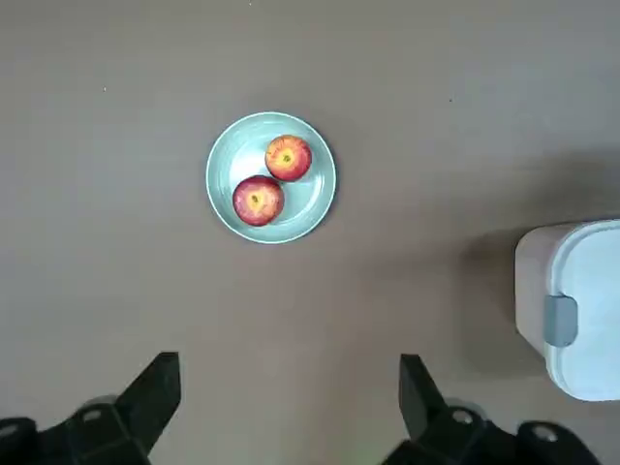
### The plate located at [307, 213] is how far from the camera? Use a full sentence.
The camera depth at the plate located at [307, 213] is 59.8 centimetres.

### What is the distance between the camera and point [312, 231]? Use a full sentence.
The depth of point [312, 231] is 61.5 centimetres.

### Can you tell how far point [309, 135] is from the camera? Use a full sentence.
Seen from the camera, point [309, 135] lies at a depth of 57.4 centimetres.

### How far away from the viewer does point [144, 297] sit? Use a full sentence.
The distance between the lens and point [144, 297] is 63.4 centimetres.

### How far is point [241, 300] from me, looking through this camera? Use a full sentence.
Point [241, 300] is at a depth of 63.4 centimetres.

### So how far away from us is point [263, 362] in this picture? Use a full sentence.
Relative to the camera, point [263, 362] sits at a depth of 65.0 centimetres.

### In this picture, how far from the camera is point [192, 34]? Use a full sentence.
Measured from the camera, point [192, 34] is 57.1 centimetres away.

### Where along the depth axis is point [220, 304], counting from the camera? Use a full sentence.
The camera sees point [220, 304] at a depth of 63.5 centimetres.

